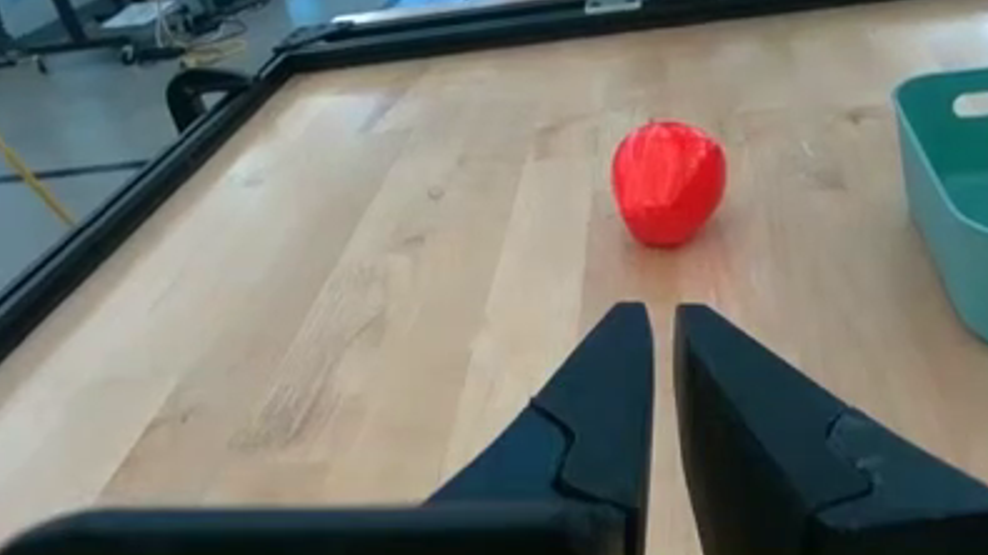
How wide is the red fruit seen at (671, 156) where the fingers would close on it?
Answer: 6 cm
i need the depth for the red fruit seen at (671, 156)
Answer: 40 cm
